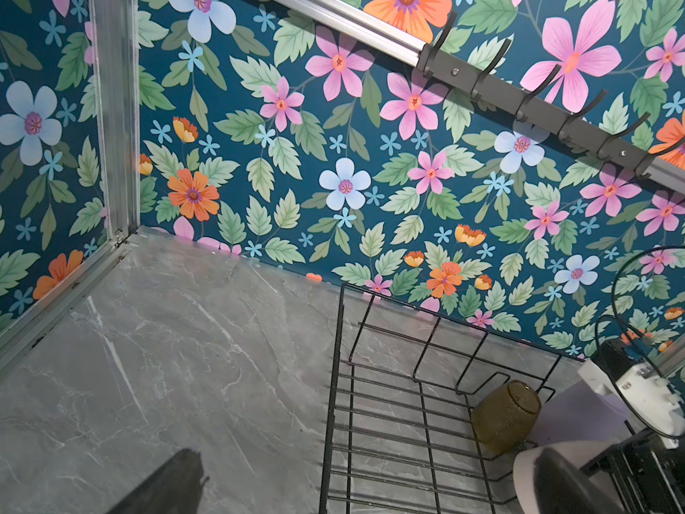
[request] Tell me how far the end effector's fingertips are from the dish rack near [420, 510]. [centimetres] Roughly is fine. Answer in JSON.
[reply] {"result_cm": 38}
